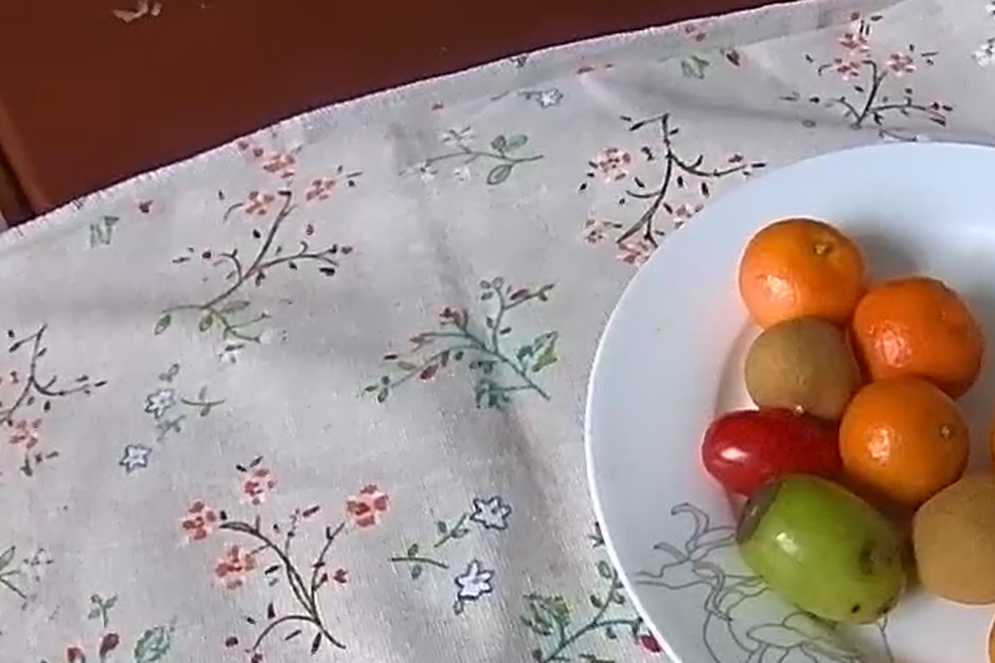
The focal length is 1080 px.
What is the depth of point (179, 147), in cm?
33.4
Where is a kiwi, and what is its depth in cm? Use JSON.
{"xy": [801, 363], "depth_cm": 23.9}
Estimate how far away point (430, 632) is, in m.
0.238
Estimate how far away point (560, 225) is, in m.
0.311
